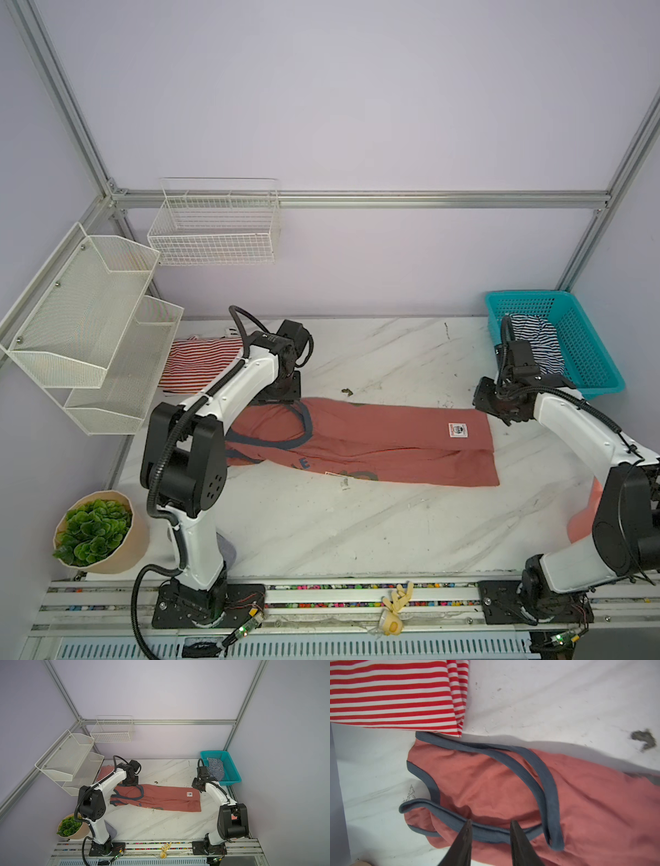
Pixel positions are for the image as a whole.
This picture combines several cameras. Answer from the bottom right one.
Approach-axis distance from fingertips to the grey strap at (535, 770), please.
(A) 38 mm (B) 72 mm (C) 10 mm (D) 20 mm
(B)
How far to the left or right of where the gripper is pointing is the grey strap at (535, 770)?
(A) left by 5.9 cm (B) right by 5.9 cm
(B)
